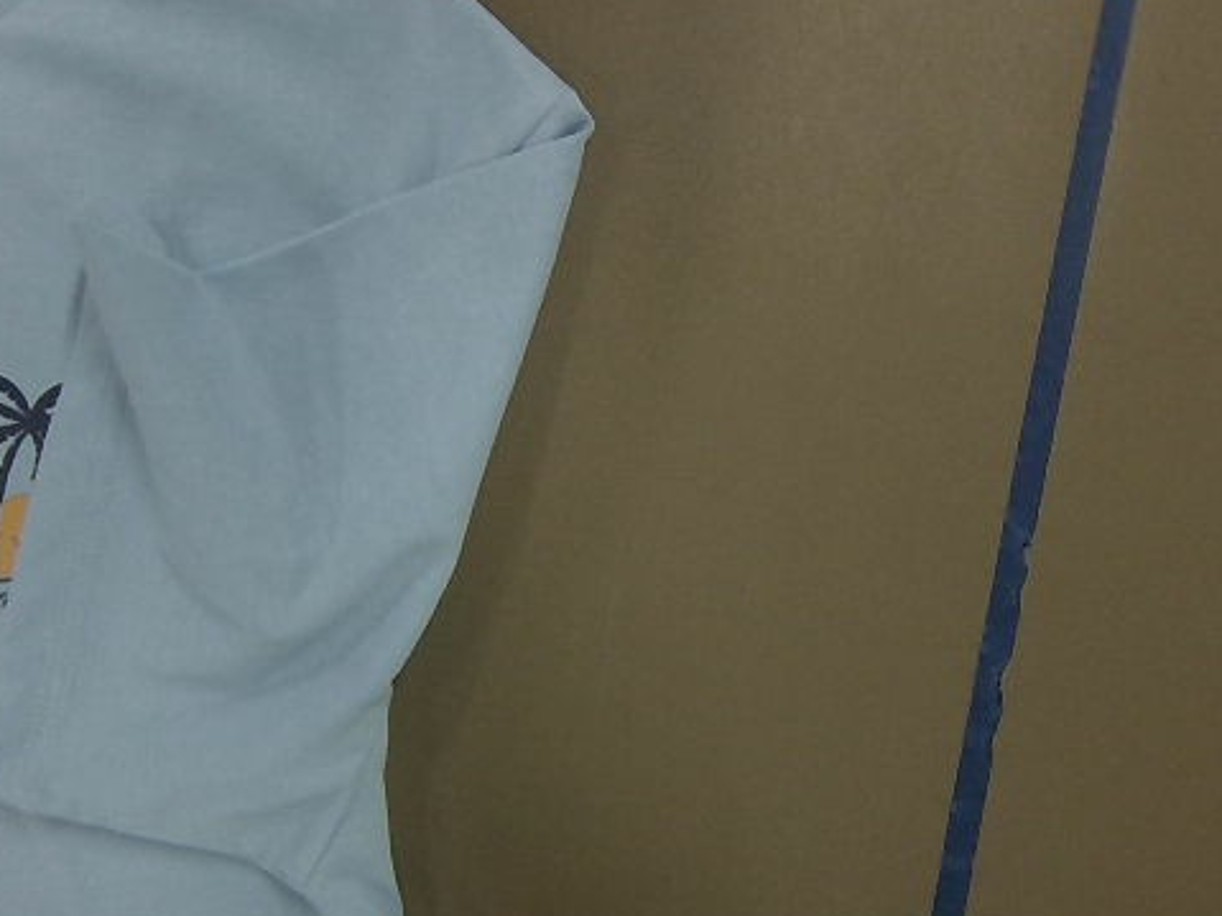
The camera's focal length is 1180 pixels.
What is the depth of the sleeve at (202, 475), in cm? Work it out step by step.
Actual size: about 12.2 cm
Edges: (47, 442), (464, 532)
Apparent size = sqrt((464 - 47)^2 + (532 - 442)^2) = 427 px
Distance from the camera = focal length * actual size / apparent size = 1180 * 12.2 / 427 = 33.7 cm
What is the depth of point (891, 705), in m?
0.352
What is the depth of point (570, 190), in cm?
34.2
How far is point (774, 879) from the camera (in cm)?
35.0
